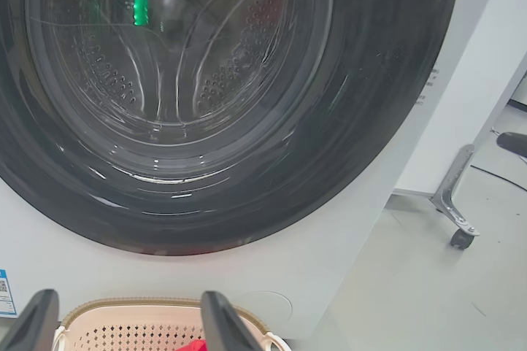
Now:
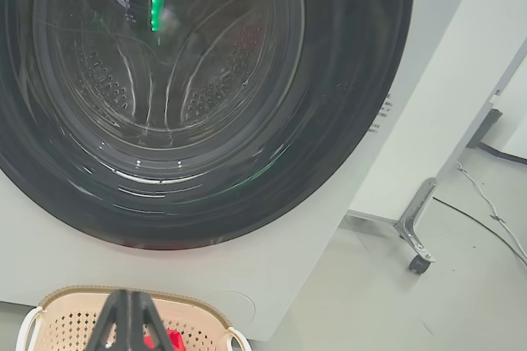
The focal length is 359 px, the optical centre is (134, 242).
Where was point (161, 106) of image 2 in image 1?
[172, 97]
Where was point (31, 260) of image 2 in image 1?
[49, 274]
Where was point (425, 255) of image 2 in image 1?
[467, 228]
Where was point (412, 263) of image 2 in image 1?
[453, 238]
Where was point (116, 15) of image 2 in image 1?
[115, 4]
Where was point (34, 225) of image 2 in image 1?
[49, 238]
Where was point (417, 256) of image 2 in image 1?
[459, 230]
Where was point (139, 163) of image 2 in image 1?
[156, 163]
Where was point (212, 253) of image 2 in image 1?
[242, 252]
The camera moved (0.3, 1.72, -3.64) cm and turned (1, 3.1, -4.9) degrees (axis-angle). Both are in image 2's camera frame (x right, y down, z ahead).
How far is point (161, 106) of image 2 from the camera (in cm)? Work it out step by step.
Match in image 1: (172, 97)
Lens distortion: small
Corrected for the turn = (172, 97) rotated by (-1, -3.1, 4.9) degrees = (164, 108)
Shift in x = 164 - 161 = 3 px, too small to triangulate
Estimated depth ~ 45.3 cm
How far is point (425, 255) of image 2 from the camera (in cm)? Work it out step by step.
Match in image 1: (467, 228)
Lens distortion: too large to triangulate
Estimated depth ~ 97.1 cm
